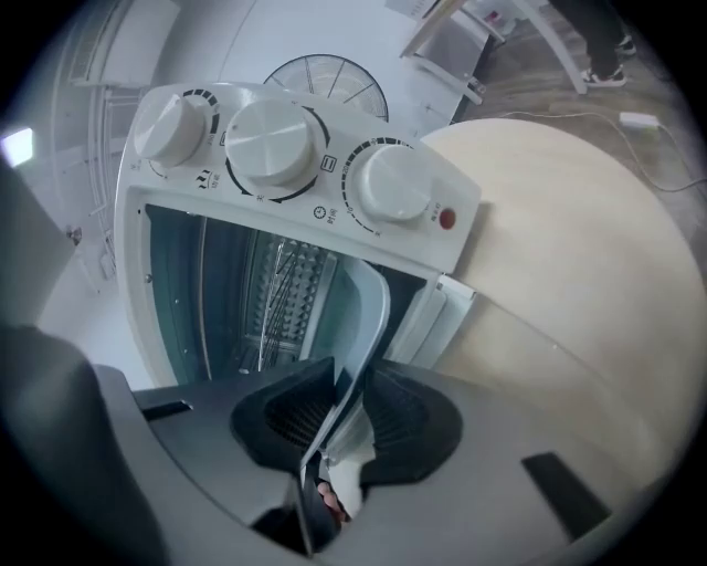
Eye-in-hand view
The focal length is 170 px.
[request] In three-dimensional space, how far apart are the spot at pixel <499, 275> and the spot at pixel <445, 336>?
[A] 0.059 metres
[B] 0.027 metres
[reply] [A] 0.059 metres
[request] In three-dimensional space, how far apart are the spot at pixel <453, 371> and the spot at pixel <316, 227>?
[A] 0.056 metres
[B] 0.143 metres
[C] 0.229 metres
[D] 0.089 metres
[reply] [B] 0.143 metres
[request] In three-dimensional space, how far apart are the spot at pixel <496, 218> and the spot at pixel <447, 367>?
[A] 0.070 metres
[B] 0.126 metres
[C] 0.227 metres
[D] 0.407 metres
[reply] [B] 0.126 metres
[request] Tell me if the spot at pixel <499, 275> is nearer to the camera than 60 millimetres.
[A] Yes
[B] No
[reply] [B] No
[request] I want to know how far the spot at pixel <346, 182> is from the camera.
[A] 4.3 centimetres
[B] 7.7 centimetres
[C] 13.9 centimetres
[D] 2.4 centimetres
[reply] [B] 7.7 centimetres
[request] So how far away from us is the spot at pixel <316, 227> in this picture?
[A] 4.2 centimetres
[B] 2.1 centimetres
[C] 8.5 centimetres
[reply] [C] 8.5 centimetres
